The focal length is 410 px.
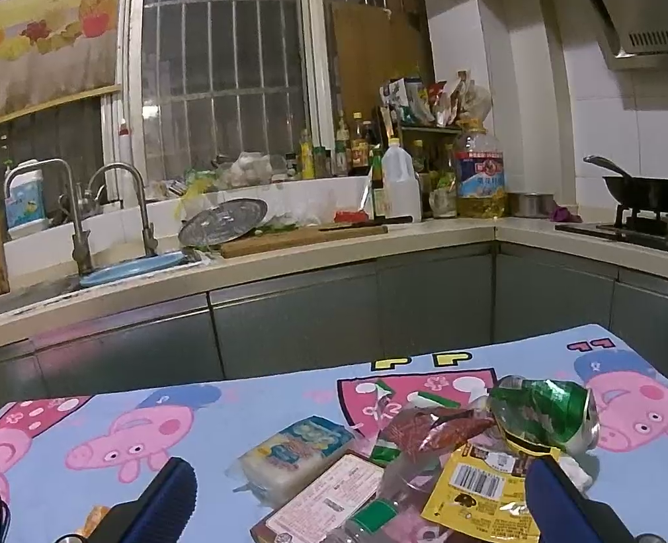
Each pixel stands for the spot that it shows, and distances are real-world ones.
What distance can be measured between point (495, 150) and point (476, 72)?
35.3cm

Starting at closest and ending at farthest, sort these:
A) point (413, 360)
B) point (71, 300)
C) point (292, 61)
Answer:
point (413, 360) < point (71, 300) < point (292, 61)

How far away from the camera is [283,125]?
157.0 cm

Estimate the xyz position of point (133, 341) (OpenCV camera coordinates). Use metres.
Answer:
(-0.396, 0.123, 0.723)

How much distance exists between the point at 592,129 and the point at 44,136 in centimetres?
189.1

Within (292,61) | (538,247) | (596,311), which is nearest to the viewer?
(596,311)

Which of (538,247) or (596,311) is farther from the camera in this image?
(538,247)

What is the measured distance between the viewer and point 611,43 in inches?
34.80

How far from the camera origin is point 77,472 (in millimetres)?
364

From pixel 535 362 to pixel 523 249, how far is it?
554 millimetres

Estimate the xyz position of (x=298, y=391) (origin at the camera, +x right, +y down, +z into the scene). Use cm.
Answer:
(-4.8, 15.7, 51.7)

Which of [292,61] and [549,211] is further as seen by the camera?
[292,61]

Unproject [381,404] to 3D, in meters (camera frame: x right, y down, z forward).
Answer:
(0.056, 0.155, 0.456)

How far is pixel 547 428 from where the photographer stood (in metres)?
0.283

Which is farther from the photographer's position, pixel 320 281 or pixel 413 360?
pixel 320 281

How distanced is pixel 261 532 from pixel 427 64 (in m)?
1.825

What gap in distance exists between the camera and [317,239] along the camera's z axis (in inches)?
36.91

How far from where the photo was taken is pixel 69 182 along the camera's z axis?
94.3 cm

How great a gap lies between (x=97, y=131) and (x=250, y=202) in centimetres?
62.6

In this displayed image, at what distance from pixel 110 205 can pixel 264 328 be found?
787 millimetres

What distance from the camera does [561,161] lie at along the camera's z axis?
1.261 meters

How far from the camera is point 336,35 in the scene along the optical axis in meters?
1.459

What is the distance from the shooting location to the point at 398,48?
1.566m
